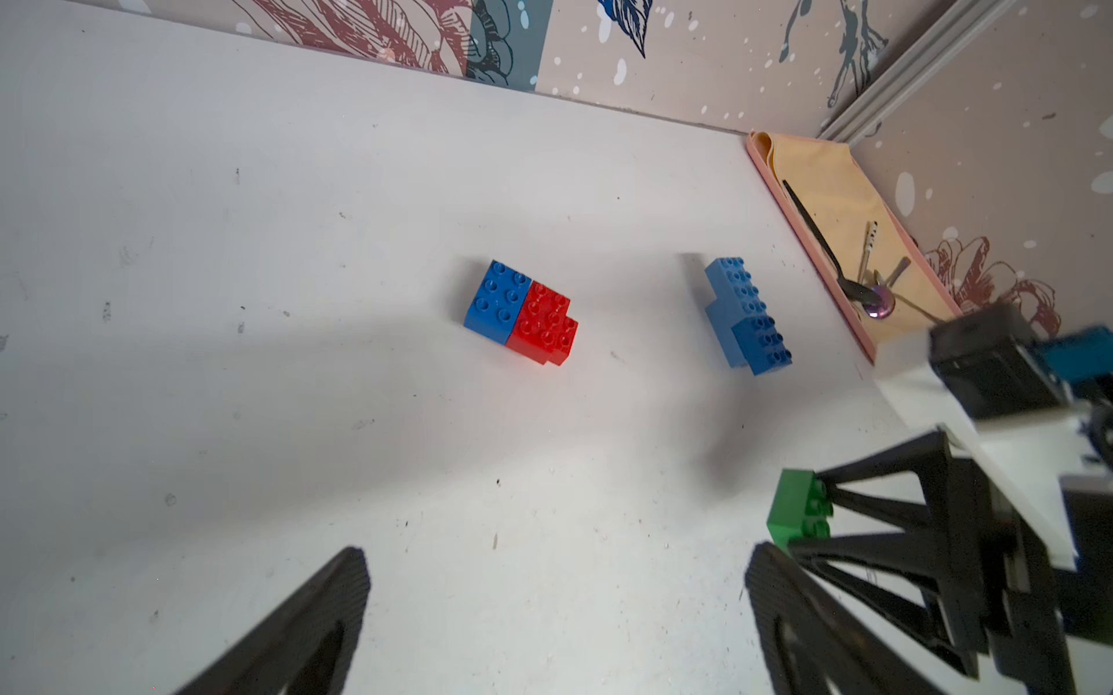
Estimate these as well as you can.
Q: Estimate the distance from the camera to the joined blue brick at x=500, y=295. [centimeters] Format: JSON
A: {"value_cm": 29.0}
Q: How long is the joined blue brick at x=500, y=295 in actual size? [centimeters] Format: JSON
A: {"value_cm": 5.2}
Q: How much is the width of the joined blue brick at x=500, y=295? [centimeters] Format: JSON
A: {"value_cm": 3.4}
